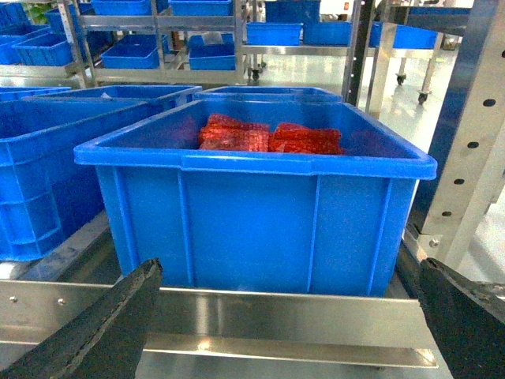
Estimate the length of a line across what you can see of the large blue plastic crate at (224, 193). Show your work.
Actual size ≈ 31.2 cm
Endpoints: (102, 188), (409, 201)
Size in the image = √((409 - 102)² + (201 - 188)²) = 307 px
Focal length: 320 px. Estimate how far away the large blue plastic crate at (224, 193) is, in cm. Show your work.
Depth = focal length × actual size / size in the image = 320 × 31.2 / 307 = 32.5 cm
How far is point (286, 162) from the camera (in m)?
0.288
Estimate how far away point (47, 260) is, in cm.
39.2
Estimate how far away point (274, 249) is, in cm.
34.3
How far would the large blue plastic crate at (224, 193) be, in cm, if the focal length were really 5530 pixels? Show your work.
Depth = focal length × actual size / size in the image = 5530 × 31.2 / 307 = 562.0 cm
